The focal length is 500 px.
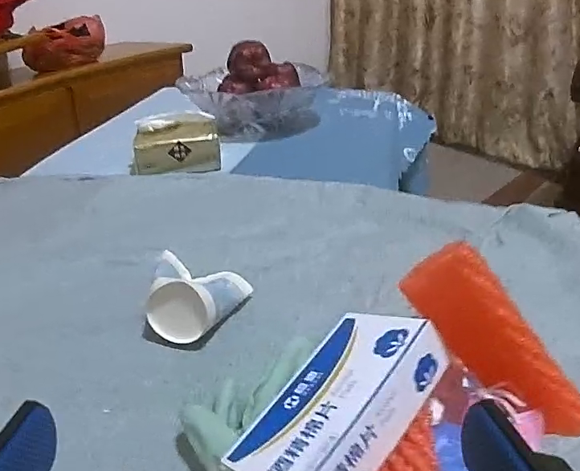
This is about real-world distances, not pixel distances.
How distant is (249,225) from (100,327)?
0.20m

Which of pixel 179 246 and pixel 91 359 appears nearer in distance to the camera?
pixel 91 359

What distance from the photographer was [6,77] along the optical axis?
1216 mm

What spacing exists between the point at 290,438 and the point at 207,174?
18.55 inches

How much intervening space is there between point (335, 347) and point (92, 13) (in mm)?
1789

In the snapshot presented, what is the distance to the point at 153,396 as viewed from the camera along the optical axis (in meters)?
0.32

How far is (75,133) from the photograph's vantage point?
1.29m

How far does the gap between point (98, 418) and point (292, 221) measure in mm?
298

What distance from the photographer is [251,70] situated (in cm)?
79.1

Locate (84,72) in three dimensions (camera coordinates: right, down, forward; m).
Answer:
(-0.571, -0.471, 1.264)

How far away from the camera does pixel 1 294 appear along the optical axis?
0.42 meters

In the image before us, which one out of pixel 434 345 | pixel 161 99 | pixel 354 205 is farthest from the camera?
pixel 161 99

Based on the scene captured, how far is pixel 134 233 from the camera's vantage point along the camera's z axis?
0.52 meters

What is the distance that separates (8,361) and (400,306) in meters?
0.33

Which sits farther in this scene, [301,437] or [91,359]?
[91,359]

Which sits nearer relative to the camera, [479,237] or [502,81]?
[479,237]

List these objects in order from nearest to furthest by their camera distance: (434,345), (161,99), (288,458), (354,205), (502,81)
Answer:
1. (288,458)
2. (434,345)
3. (354,205)
4. (161,99)
5. (502,81)

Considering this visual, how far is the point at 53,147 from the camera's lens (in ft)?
4.11

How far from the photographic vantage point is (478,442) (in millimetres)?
101

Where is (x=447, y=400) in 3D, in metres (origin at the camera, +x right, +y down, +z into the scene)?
(0.082, 0.084, 0.237)

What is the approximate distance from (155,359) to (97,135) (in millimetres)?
647

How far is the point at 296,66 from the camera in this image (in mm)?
898

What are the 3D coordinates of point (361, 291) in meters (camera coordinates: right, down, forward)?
(0.062, 0.048, 0.420)
